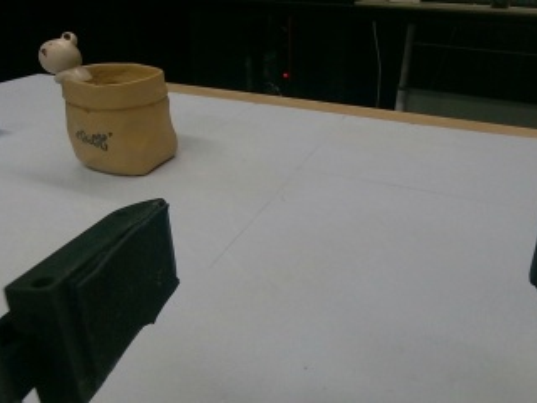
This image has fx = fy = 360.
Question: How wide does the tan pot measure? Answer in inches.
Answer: 3.1

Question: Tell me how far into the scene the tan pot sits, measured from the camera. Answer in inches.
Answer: 10.8

